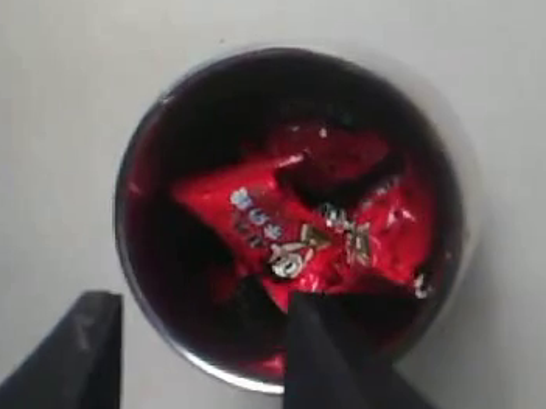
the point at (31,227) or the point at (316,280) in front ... the point at (316,280)
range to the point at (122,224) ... 150 millimeters
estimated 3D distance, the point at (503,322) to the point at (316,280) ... 70 millimeters
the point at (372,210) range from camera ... 164 millimeters
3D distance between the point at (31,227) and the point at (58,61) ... 54 millimeters
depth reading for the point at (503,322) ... 211 millimeters
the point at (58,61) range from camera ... 234 millimeters
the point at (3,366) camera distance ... 251 millimeters
